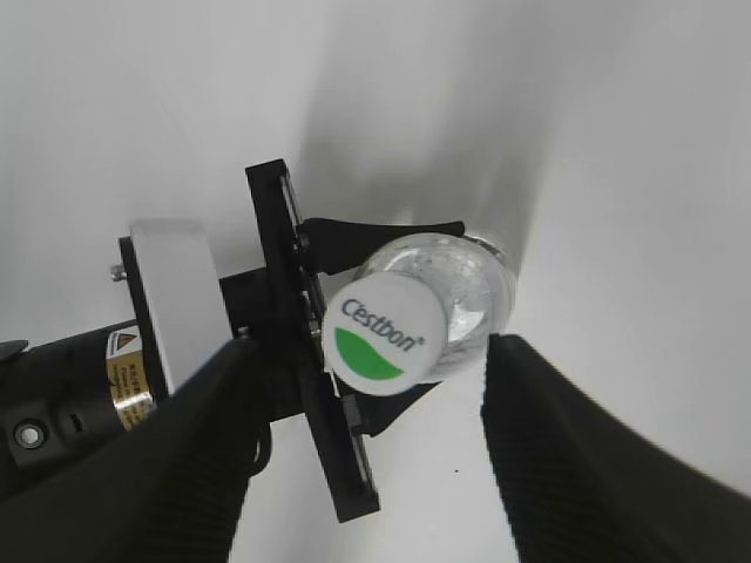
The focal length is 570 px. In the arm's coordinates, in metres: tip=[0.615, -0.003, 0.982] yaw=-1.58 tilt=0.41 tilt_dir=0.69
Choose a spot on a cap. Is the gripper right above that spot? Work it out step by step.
Cap: at (384, 330)
Where the gripper would land: (404, 340)
Gap right in the picture ≈ -0.006 m
Gap up in the picture ≈ 0.003 m
Picture right, in the arm's axes = (cos(yaw), sin(yaw)) = (cos(-1.58), sin(-1.58)) = (-0.009, -1.000)
Picture up, in the arm's axes = (-sin(yaw), cos(yaw)) = (1.000, -0.009)
Move = gap right * picture right + gap up * picture up = -0.006 * (-0.009, -1.000) + 0.003 * (1.000, -0.009) = (0.003, 0.006) m
Target = tip + move = (0.615, -0.003) + (0.003, 0.006) = (0.618, 0.003) m
Length of the move = sqrt(0.003^2 + 0.006^2) = 0.007 m
Lined up (within 0.02 m)? 0.007 < 0.02, so yes
